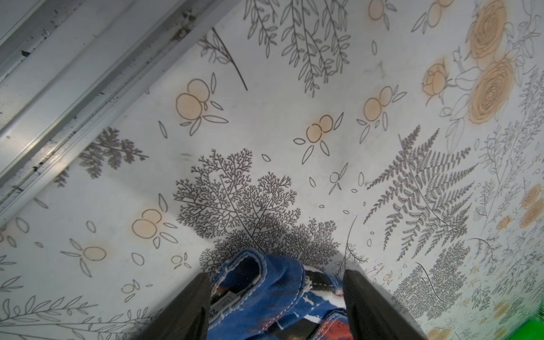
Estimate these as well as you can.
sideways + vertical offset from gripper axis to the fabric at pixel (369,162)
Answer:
Go 6.3 centimetres right and 3.6 centimetres up.
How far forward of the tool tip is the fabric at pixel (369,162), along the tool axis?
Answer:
Looks like 5.4 centimetres.
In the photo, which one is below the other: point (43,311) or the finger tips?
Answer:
In the photo, point (43,311) is below the finger tips.
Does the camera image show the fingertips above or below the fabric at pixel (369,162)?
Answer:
In the camera image, the fingertips are below the fabric at pixel (369,162).
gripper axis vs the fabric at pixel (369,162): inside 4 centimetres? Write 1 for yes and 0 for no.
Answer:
0
